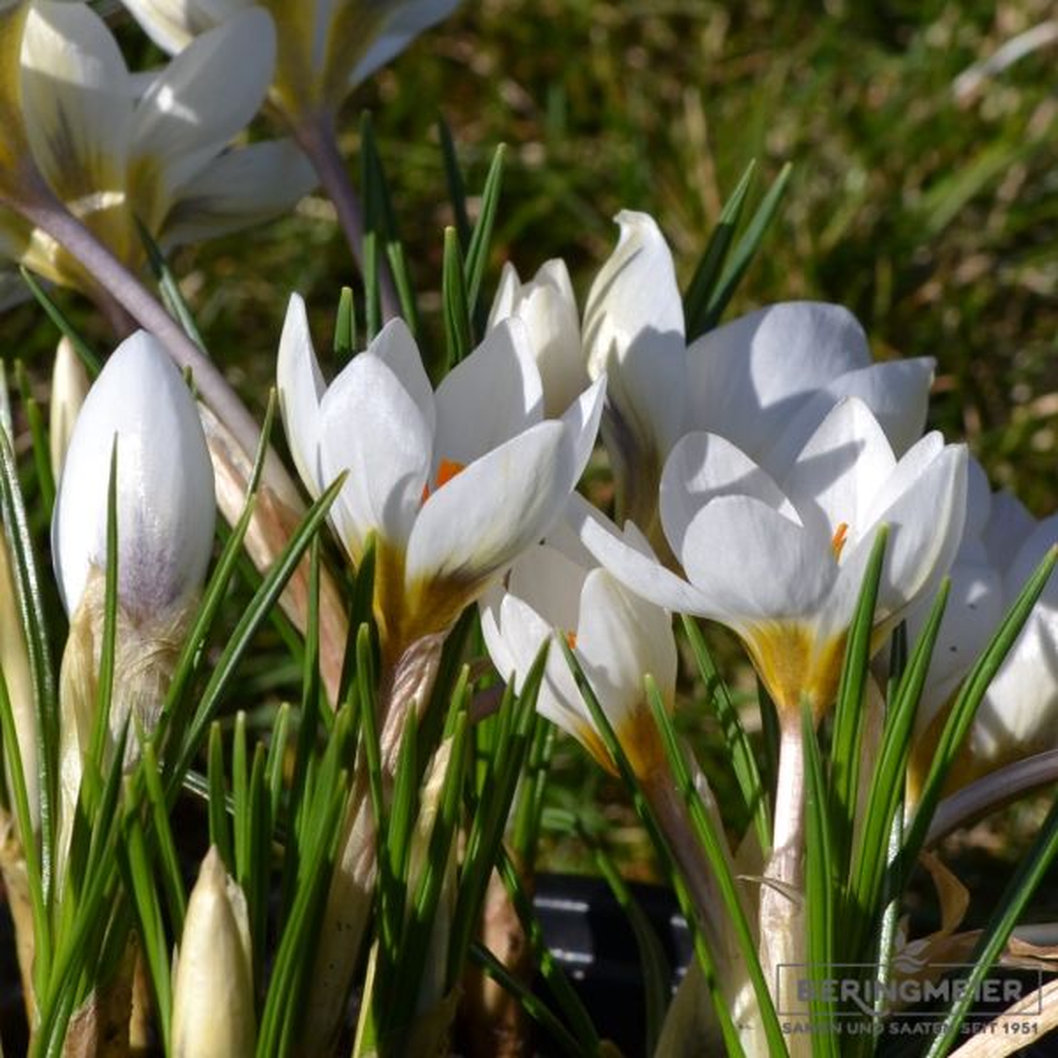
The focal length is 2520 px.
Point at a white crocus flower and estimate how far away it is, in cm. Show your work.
Pixel: (794, 582)
Opposite edges: (778, 1000), (841, 402)
Apparent span = √((841 - 778)² + (1000 - 402)²) = 601 px
Actual span ≈ 7.5 cm
Depth = focal length × actual span / apparent span = 2520 × 7.5 / 601 = 31.4 cm
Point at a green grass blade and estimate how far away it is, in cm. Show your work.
Pixel: (886, 792)
Opposite edges: (847, 961), (946, 581)
Apparent span = √((946 - 847)² + (961 - 581)²) = 393 px
Actual span ≈ 4.9 cm
Depth = focal length × actual span / apparent span = 2520 × 4.9 / 393 = 31.4 cm
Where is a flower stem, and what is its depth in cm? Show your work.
Pixel: (150, 321)
Opposite edges: (37, 198), (295, 494)
Apparent span = √((295 - 37)² + (494 - 198)²) = 393 px
Actual span ≈ 5.5 cm
Depth = focal length × actual span / apparent span = 2520 × 5.5 / 393 = 35.3 cm
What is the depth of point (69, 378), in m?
0.372
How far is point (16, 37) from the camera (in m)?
0.349
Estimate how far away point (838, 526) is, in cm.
32.8
